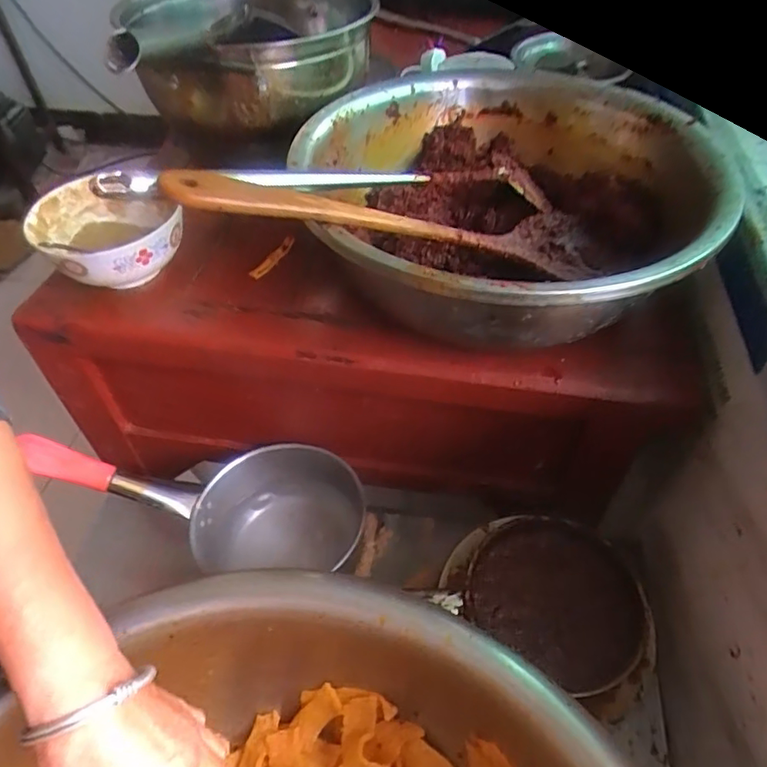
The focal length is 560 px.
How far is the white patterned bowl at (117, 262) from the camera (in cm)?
53.3
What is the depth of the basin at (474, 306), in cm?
49.3
